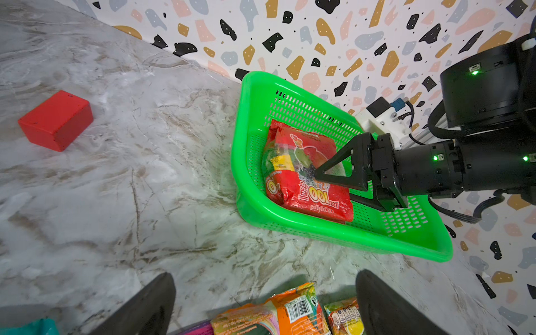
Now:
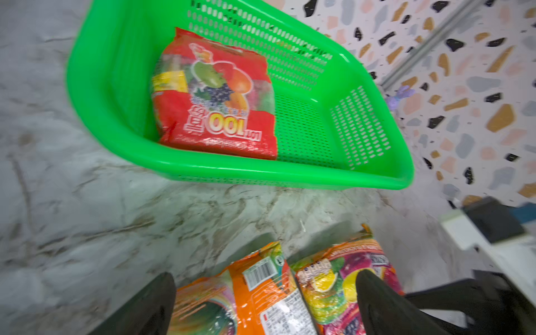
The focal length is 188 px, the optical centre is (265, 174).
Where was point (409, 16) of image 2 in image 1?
[424, 102]
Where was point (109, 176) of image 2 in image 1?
[188, 206]
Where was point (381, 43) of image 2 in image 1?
[400, 119]
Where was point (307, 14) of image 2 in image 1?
[337, 94]
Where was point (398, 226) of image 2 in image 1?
[423, 291]
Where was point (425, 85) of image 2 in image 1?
hidden
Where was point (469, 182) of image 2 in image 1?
[497, 257]
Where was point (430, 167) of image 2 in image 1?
[454, 236]
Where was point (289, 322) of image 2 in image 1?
out of view
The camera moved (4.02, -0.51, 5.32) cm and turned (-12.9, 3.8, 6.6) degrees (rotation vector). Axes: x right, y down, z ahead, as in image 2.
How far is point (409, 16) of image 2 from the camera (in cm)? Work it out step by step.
Match in image 1: (424, 102)
Lens distortion: small, but non-square pixels can throw off triangulation
Depth by eye: about 48.1 cm
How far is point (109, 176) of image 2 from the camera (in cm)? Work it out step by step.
Match in image 1: (188, 206)
Lens distortion: small
With the camera's turn undone = (188, 206) rotated by (12.9, -3.8, -6.6) degrees = (176, 173)
Shift in x = 176 - 109 = 67 px
Pixels from centre = 176 - 265 = -89 px
Depth = (focal length * move right - pixels from centre * move ahead) / shift = (188 * 4.02 - (-89) * 5.32) / 67 = (755.76 - (-473.48)) / 67 = 1229.24 / 67 = 18.3 cm
